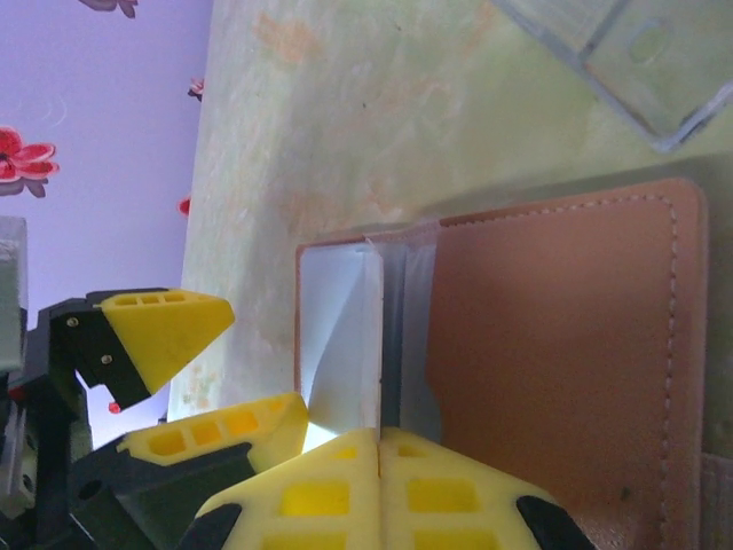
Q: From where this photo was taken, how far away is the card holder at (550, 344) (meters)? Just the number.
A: 0.078
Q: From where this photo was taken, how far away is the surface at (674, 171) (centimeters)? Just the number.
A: 7.5
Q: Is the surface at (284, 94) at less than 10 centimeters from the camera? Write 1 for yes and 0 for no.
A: 0
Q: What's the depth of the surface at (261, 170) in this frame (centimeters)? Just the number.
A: 30.2
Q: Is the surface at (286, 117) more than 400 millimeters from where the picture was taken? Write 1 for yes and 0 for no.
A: 0
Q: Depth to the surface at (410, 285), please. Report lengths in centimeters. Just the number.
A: 11.6
